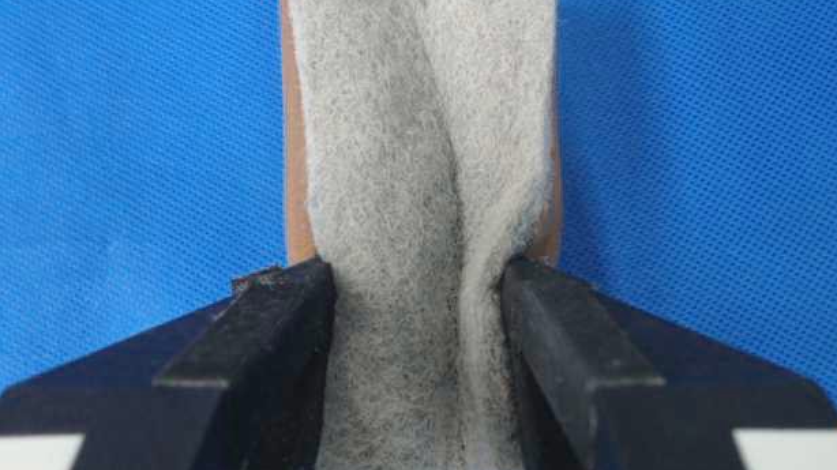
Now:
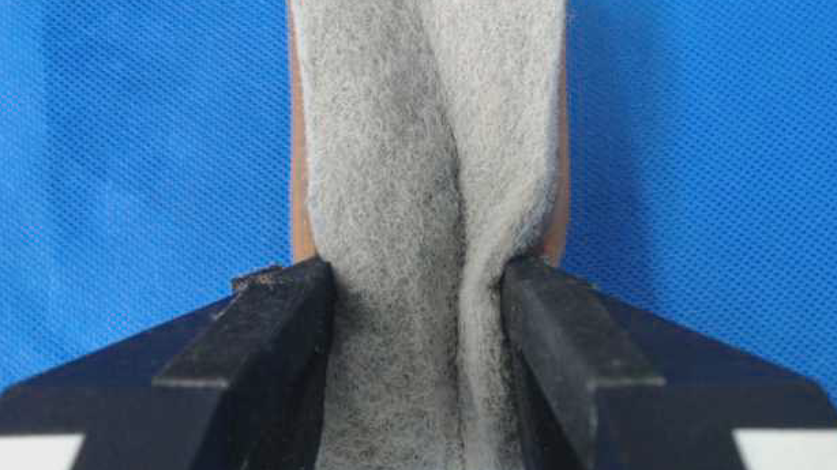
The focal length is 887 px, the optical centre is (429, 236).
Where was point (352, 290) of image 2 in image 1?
moved
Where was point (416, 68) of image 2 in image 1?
moved
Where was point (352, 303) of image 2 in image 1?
moved
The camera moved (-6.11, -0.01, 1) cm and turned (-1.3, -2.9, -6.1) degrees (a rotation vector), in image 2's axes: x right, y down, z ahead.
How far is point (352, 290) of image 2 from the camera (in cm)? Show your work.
Same point in image 1: it moved, so can't triangulate
Depth ~ 14.8 cm
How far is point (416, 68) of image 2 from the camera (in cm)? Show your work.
Same point in image 1: it moved, so can't triangulate
Depth ~ 15.3 cm
